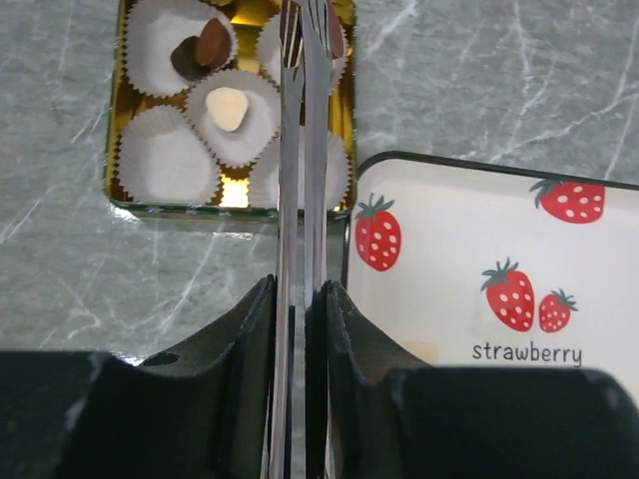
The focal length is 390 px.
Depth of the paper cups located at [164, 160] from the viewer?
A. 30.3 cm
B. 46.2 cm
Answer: A. 30.3 cm
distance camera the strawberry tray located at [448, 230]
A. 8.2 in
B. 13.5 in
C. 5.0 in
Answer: B. 13.5 in
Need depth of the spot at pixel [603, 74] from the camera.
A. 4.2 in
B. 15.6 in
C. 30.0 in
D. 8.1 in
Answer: B. 15.6 in
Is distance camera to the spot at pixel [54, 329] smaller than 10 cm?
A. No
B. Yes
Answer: A. No
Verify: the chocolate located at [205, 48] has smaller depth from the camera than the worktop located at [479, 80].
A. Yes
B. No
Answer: A. Yes
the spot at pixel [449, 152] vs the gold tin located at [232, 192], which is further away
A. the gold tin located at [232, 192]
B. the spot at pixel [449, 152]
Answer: B. the spot at pixel [449, 152]
